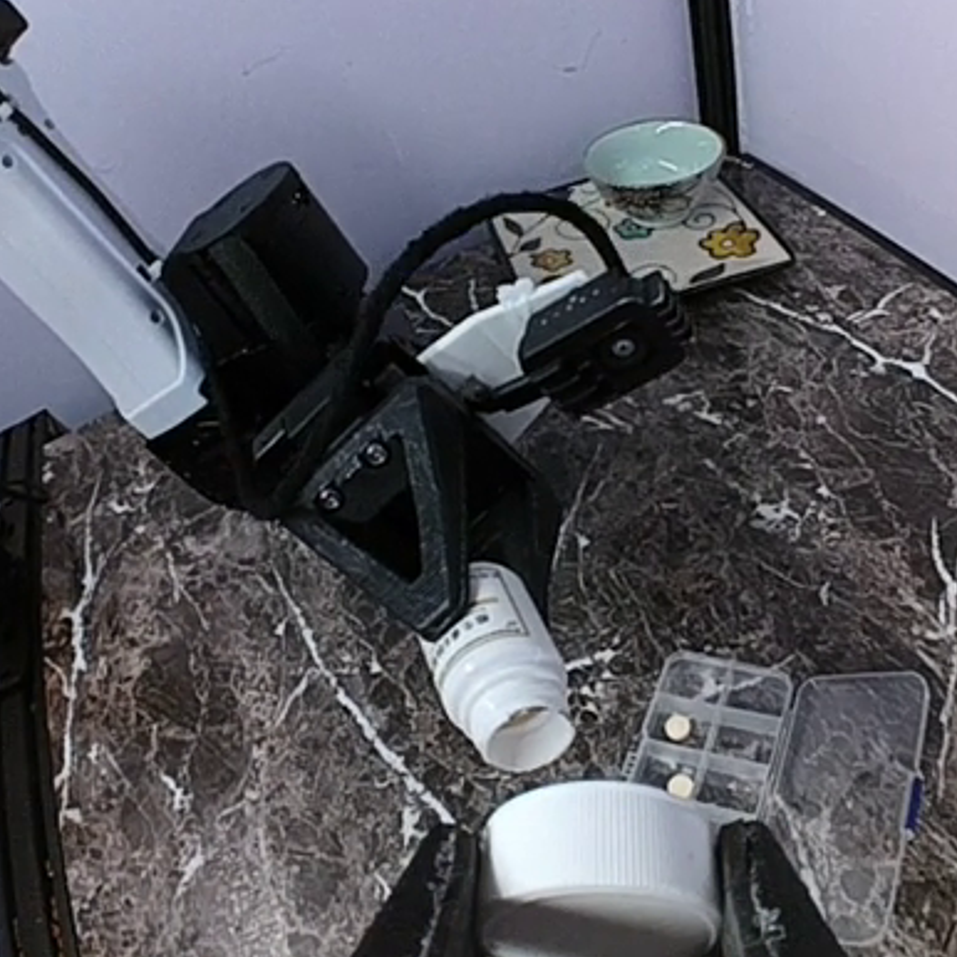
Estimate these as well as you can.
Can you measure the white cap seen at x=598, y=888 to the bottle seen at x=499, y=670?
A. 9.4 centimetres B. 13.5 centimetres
B.
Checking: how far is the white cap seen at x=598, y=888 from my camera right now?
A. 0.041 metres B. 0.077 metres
B.
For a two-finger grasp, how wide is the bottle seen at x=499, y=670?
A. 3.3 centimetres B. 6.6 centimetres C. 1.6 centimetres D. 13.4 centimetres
A.
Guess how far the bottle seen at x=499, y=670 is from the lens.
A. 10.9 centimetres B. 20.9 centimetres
B.
